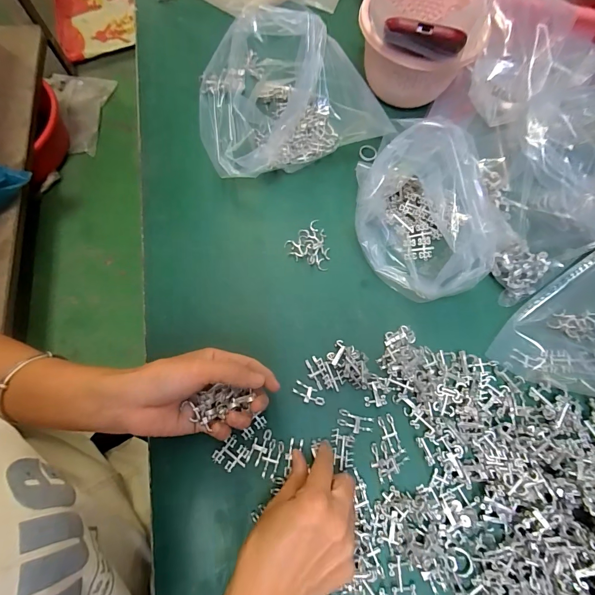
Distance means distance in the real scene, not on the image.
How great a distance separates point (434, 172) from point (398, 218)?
0.264 feet

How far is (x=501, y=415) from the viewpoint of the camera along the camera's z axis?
32.8 centimetres

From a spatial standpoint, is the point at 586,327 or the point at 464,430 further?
the point at 586,327

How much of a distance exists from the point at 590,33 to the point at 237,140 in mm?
440

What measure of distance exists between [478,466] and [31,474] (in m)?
0.34

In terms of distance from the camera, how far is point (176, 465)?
315 millimetres

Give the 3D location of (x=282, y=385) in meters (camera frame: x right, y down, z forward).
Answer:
(-0.015, 0.087, 0.339)

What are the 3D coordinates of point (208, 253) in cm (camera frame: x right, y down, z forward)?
(-10.1, -5.0, 38.9)

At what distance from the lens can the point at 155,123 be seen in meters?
0.45

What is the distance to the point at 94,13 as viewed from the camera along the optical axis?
58.63 inches

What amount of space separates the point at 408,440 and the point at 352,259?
0.20 m

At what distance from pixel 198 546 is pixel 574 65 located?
658mm

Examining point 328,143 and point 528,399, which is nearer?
point 528,399

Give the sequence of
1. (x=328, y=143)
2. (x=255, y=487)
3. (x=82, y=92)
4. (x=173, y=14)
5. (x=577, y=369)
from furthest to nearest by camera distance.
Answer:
(x=82, y=92), (x=173, y=14), (x=328, y=143), (x=577, y=369), (x=255, y=487)

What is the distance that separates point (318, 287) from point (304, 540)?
0.761 feet

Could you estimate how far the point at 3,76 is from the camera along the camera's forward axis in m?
1.09

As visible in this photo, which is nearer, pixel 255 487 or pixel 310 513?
pixel 310 513

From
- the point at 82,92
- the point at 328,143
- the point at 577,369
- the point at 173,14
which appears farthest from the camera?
the point at 82,92

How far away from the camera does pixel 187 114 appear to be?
0.44 metres

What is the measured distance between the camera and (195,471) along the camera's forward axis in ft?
1.03

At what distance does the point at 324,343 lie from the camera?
1.171 feet

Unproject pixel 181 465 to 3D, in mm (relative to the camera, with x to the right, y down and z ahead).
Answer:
(-107, 154, 315)

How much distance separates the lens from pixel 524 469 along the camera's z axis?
0.993 feet
